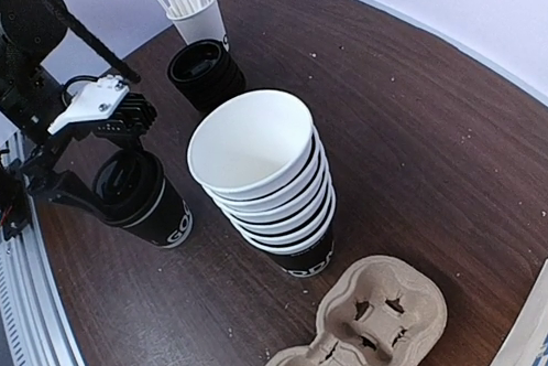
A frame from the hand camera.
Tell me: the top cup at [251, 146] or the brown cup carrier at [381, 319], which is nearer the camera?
top cup
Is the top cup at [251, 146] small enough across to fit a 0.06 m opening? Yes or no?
no
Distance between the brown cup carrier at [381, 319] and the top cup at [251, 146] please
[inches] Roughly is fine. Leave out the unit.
8
